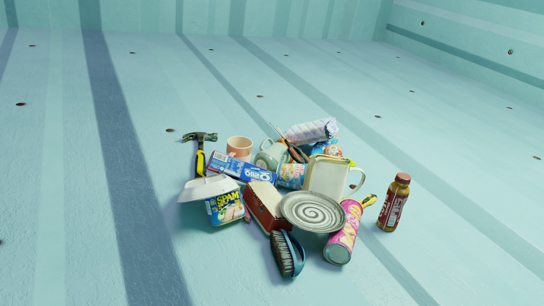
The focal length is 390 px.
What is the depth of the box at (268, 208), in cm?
107.1
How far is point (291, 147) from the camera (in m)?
1.307
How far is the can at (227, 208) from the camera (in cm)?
103.6
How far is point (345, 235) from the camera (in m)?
1.001
